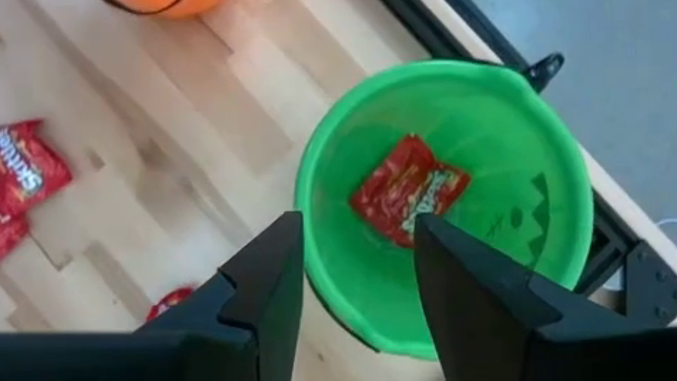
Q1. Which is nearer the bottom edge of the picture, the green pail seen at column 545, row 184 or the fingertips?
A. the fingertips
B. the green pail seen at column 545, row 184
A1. A

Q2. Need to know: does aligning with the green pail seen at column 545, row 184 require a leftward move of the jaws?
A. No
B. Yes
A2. A

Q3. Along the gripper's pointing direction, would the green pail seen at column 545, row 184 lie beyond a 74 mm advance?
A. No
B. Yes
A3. B

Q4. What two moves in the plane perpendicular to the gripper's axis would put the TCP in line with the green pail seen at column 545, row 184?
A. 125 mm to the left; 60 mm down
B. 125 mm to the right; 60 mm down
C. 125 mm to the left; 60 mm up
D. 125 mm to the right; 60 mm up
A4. B

